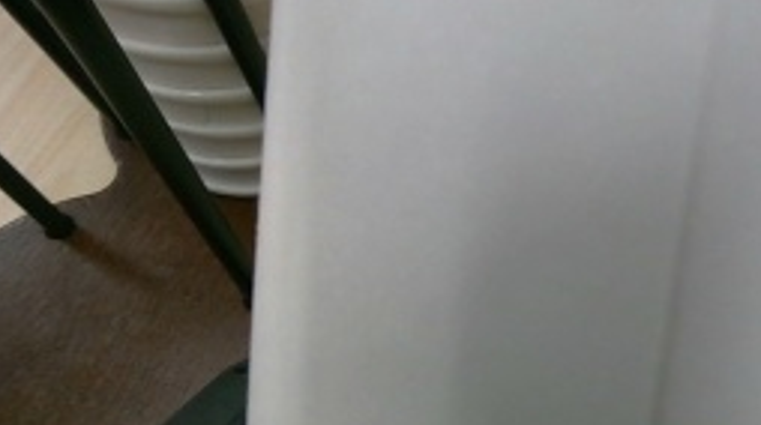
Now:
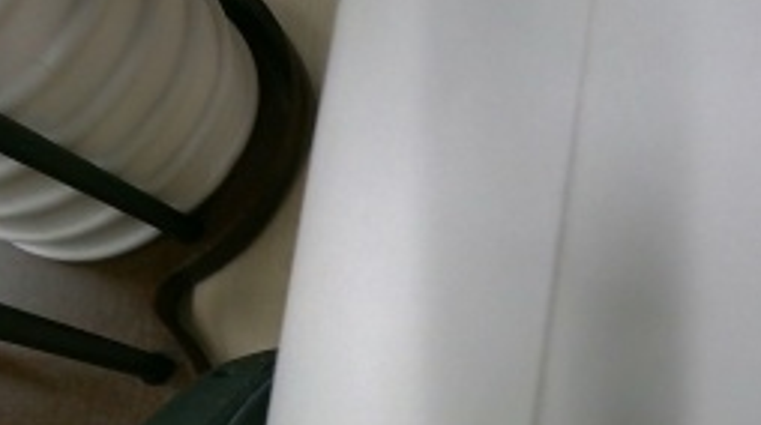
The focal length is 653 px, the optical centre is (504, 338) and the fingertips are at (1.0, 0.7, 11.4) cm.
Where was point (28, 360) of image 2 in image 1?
[143, 261]
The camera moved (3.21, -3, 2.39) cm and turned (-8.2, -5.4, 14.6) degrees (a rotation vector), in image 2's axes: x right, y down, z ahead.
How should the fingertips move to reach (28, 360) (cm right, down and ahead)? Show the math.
In image 1: (143, 261)
Lens distortion: small
Without the rotation = (143, 261) rotated by (8.2, 5.4, -14.6) degrees = (195, 255)
Disparity in x = 195 - 28 = 167 px
Pixels from centre = 195 - 504 = -309 px
Depth = (focal length × move right - pixels from centre × move ahead) / disparity = (653 × 3.21 - (-309) × 2.39) / 167 = (2096.13 - (-738.51)) / 167 = 2834.64 / 167 = 17.0 cm
Right of the camera = (x - centre x) × depth / focal length = (28 - 504) × 17.0 / 653 = -12.4 cm
Down from the camera = (y - centre y) × depth / focal length = (360 - 338) × 17.0 / 653 = 0.6 cm
Offset = (right, down, depth) - fingertips = (-12.4, 0.6, 17.0) - (1.0, 0.7, 11.4) = (-13.4, -0.1, 5.6) cm
Would the fingertips close on that exact spot? no
